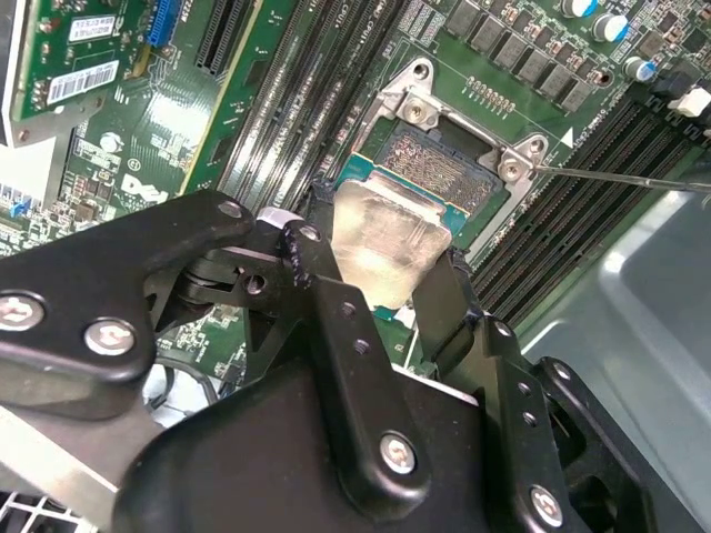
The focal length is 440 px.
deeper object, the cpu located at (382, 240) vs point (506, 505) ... the cpu located at (382, 240)
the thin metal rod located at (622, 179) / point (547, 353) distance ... 4.1 inches
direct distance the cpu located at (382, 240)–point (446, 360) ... 1.8 inches
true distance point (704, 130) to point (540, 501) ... 6.4 inches
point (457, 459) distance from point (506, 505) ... 0.4 inches
